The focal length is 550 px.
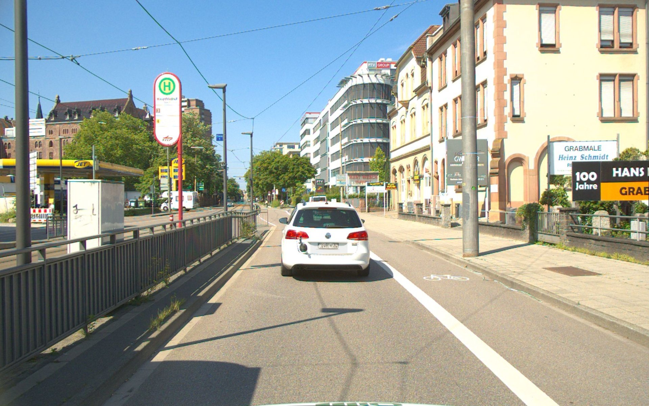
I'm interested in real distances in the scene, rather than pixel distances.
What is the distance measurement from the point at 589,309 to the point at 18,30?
7198 millimetres

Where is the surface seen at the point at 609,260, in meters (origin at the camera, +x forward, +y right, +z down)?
(11.44, 5.87, 1.21)

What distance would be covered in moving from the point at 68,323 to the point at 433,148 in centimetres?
3584

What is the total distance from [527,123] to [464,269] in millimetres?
18535

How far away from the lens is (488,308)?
298 inches

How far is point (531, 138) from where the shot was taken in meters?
28.1

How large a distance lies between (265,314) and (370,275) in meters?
3.61

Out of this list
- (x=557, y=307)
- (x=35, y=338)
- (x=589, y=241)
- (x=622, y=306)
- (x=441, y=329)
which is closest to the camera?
(x=35, y=338)

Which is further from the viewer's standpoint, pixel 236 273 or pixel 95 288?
pixel 236 273

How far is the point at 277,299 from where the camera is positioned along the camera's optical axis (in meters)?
8.19

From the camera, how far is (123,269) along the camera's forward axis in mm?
6666

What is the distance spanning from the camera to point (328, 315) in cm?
715

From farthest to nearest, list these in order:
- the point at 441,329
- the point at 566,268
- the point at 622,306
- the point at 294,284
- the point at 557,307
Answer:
the point at 566,268, the point at 294,284, the point at 557,307, the point at 622,306, the point at 441,329

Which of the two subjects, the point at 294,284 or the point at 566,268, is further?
the point at 566,268

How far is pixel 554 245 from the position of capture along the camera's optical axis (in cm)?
1482

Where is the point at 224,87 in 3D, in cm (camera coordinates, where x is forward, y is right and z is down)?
(1659, -319, -324)

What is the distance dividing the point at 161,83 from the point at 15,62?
6.35 meters

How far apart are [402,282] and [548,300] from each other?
2583mm

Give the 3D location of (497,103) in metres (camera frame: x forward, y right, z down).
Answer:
(27.41, 8.39, -4.62)

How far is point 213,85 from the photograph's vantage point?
650 inches

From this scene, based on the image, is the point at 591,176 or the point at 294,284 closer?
the point at 294,284

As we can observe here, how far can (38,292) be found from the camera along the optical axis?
4566 millimetres

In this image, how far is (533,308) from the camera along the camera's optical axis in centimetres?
768
